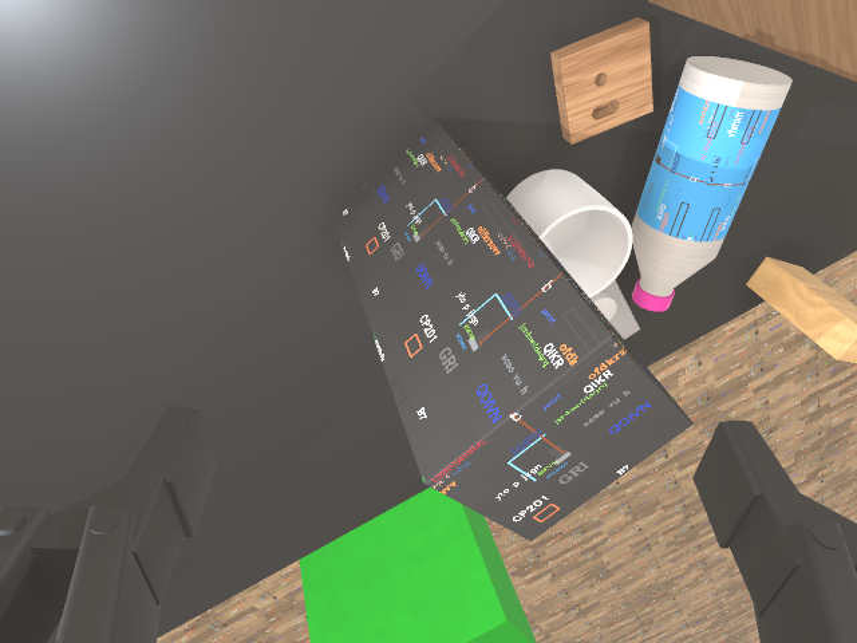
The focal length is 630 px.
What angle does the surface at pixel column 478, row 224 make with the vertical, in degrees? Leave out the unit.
0

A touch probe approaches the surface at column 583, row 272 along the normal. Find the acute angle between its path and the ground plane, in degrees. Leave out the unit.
1

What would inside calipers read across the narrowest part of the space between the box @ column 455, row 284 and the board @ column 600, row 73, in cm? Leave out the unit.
6

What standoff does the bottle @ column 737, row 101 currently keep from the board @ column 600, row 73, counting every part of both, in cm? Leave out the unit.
1

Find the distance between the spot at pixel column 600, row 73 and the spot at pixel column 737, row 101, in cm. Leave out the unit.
8

